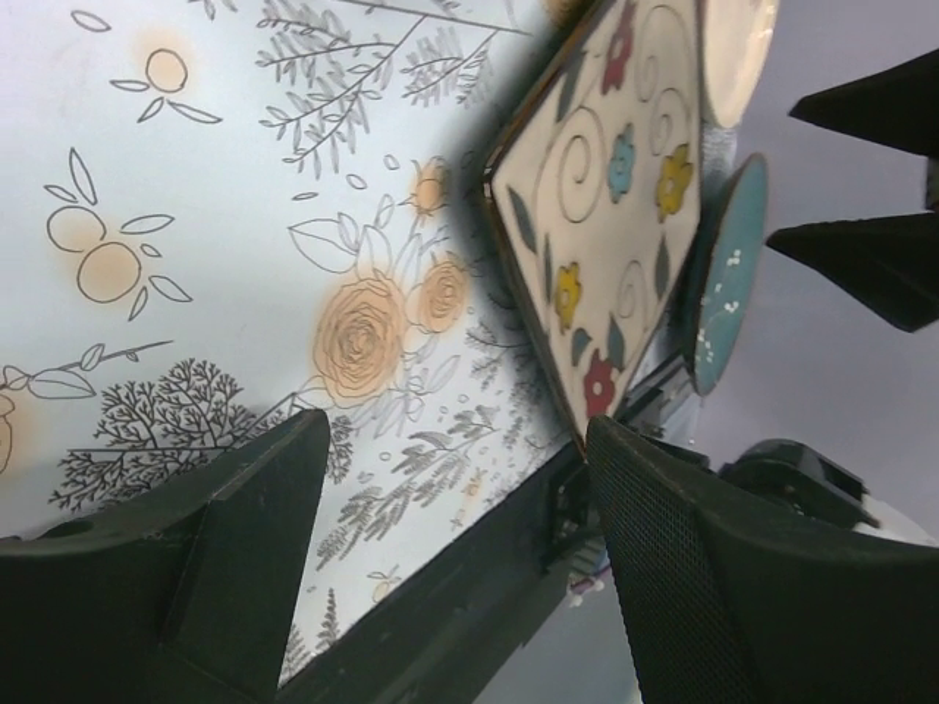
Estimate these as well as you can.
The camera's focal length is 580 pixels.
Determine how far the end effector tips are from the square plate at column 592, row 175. 0.168 m
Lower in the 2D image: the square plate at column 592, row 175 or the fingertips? the fingertips
